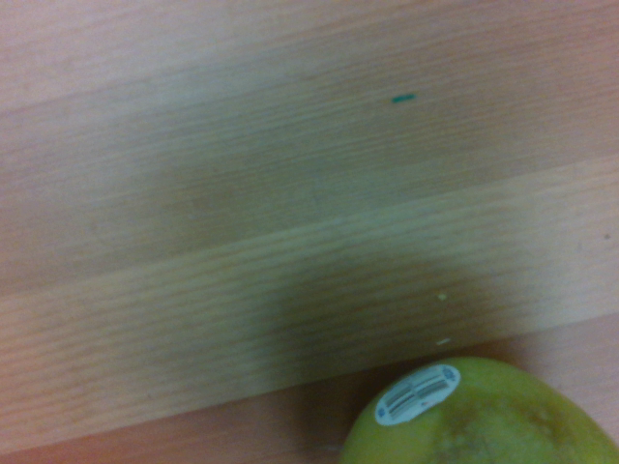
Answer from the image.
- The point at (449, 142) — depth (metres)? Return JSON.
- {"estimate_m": 0.137}
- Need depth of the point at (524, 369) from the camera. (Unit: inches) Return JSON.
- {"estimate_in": 6.3}
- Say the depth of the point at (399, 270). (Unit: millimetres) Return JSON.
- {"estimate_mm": 147}
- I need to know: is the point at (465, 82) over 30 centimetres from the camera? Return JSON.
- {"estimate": false}
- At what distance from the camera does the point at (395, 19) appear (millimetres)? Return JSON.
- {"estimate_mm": 127}
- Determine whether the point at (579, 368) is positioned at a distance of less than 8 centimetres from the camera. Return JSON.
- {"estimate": false}
